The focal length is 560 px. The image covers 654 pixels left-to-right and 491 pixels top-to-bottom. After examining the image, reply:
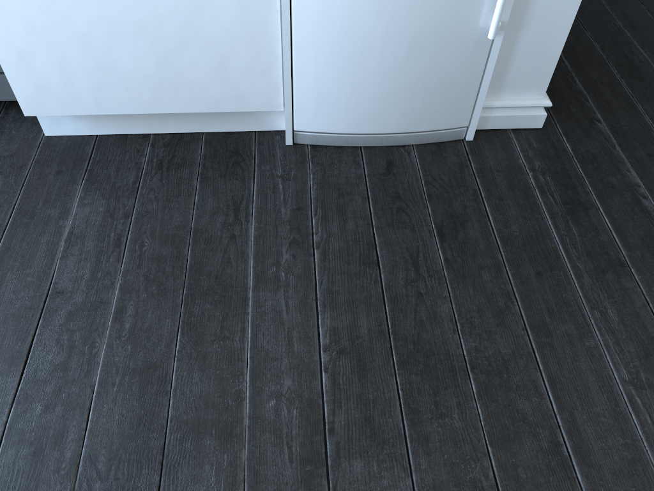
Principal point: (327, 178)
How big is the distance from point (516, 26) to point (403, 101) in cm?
39

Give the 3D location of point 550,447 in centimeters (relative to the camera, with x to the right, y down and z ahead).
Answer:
(49, 58, 122)

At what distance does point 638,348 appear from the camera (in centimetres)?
139

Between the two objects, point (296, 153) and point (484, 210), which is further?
point (296, 153)

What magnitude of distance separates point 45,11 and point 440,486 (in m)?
1.47

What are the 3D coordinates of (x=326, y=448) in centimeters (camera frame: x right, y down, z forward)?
(0, 59, 123)

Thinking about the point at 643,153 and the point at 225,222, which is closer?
the point at 225,222

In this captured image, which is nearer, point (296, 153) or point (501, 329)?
point (501, 329)

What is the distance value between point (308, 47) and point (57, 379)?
104 centimetres

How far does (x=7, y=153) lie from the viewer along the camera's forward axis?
1.79 m

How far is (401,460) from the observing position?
3.92 feet

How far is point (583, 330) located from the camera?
4.65 ft

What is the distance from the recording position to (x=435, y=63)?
163cm

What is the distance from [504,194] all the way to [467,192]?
12 cm

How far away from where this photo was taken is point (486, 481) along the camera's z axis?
3.84ft

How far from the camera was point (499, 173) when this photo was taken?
1788mm

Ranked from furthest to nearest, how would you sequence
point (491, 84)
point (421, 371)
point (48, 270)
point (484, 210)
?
point (491, 84)
point (484, 210)
point (48, 270)
point (421, 371)

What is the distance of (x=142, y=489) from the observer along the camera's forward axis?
44.9 inches

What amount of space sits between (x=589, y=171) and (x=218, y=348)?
127 centimetres

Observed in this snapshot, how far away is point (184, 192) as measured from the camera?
5.55ft

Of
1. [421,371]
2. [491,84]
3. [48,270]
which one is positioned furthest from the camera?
[491,84]

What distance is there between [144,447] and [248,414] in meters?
0.23

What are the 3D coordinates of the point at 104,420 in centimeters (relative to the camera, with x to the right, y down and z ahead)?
(-49, 53, 123)
